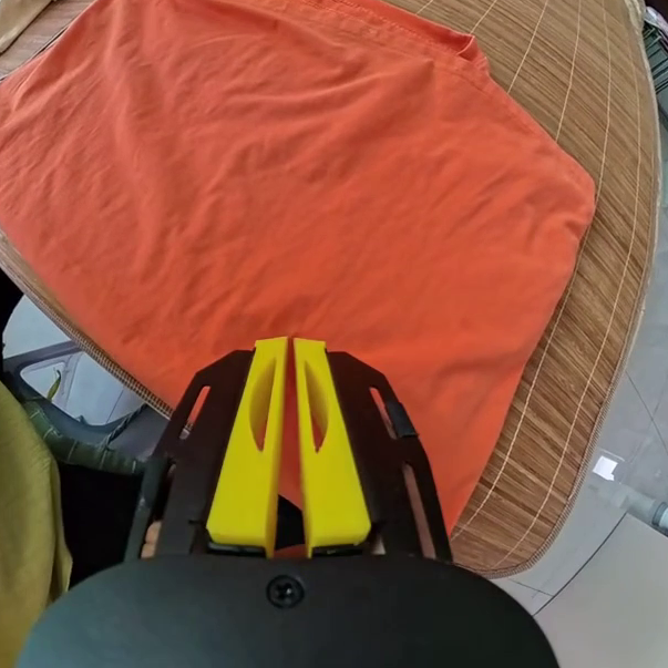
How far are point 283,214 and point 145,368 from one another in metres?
0.125

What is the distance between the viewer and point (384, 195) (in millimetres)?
198

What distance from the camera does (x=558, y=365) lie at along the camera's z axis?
0.713ft

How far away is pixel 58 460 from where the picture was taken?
0.214 metres

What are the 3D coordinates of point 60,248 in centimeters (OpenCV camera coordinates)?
(-17.8, -6.1, 14.9)

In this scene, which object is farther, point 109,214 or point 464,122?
point 464,122

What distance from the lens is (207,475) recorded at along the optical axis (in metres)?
0.064

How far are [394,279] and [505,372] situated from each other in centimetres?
9.5

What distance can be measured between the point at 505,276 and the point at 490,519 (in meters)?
0.171

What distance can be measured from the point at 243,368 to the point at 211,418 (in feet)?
0.076

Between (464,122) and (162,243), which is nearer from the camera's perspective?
(162,243)

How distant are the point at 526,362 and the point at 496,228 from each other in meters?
0.101

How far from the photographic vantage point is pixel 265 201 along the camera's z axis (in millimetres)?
186

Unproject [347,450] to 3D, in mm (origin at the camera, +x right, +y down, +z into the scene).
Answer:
(4, 29, 75)

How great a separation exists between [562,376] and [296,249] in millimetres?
229

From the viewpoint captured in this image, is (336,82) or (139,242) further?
(336,82)

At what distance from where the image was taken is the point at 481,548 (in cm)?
18.6

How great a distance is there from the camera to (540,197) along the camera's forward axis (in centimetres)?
20.8

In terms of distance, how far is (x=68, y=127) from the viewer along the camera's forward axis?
0.159 m

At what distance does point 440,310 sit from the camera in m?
0.187

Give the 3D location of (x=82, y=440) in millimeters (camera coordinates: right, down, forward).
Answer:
(-267, 112, 246)
